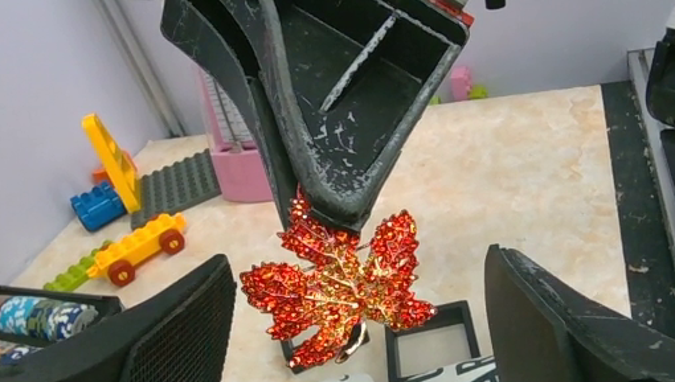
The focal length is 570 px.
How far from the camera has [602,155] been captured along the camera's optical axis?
1.911ft

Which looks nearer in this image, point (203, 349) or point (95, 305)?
point (203, 349)

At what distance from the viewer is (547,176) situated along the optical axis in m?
0.58

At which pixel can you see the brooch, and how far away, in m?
[339, 286], 0.137 m

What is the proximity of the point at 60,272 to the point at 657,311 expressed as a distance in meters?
0.65

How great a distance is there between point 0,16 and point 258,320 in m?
0.54

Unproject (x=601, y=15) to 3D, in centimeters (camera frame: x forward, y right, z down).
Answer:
(71.4, 33.9, -22.6)

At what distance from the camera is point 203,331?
4.60 inches

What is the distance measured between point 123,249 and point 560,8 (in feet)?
2.02

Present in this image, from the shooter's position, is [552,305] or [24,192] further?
[24,192]

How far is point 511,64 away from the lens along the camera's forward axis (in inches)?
31.02

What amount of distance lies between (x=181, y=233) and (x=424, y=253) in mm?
317

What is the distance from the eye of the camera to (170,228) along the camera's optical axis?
0.67 meters

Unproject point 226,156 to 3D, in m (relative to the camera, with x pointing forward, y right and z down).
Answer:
(0.700, -0.133, -0.042)

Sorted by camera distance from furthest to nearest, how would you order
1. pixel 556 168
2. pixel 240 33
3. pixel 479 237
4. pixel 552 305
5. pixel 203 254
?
pixel 203 254
pixel 556 168
pixel 479 237
pixel 240 33
pixel 552 305

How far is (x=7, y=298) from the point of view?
57.8cm

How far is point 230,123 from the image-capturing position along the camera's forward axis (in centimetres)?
68.8

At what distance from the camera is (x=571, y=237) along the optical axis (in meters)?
0.50
